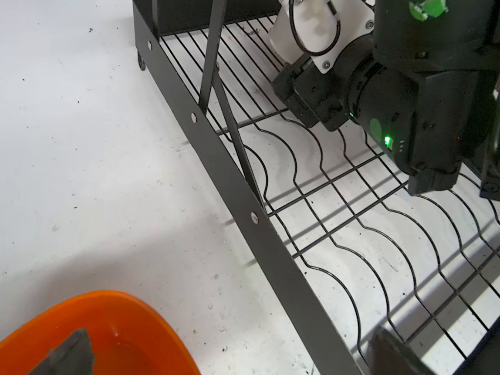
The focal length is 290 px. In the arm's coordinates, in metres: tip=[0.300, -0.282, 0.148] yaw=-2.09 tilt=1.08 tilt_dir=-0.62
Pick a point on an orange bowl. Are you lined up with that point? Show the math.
Orange bowl: pixel (136, 352)
Spot straight below the gripper: (202, 359)
Gap right in the picture ≈ -0.037 m
Gap up in the picture ≈ 0.010 m
Picture right, in the arm's axes = (cos(yaw), sin(yaw)) = (cos(-2.09), sin(-2.09)) = (-0.496, -0.868)
Picture up, in the arm's axes = (-sin(yaw), cos(yaw)) = (0.868, -0.496)
Move = gap right × picture right + gap up × picture up = -0.037 × (-0.496, -0.868) + 0.010 × (0.868, -0.496) = (0.027, 0.027) m
Goal = tip + move = (0.300, -0.282) + (0.027, 0.027) = (0.327, -0.255) m
Length of the move = √(0.027² + 0.027²) = 0.038 m
Lined up (within 0.02 m)? 0.038 ≥ 0.02, so no
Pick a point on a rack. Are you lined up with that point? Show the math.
Rack: pixel (263, 234)
Spot straight below the gripper: (202, 359)
Gap right in the picture ≈ 0.044 m
Gap up in the picture ≈ 0.076 m
Picture right, in the arm's axes = (cos(yaw), sin(yaw)) = (cos(-2.09), sin(-2.09)) = (-0.496, -0.868)
Picture up, in the arm's axes = (-sin(yaw), cos(yaw)) = (0.868, -0.496)
Move = gap right × picture right + gap up × picture up = 0.044 × (-0.496, -0.868) + 0.076 × (0.868, -0.496) = (0.044, -0.076) m
Goal = tip + move = (0.300, -0.282) + (0.044, -0.076) = (0.344, -0.358) m
Length of the move = √(0.044² + (-0.076)²) = 0.088 m
Lined up (within 0.02 m)? 0.088 ≥ 0.02, so no
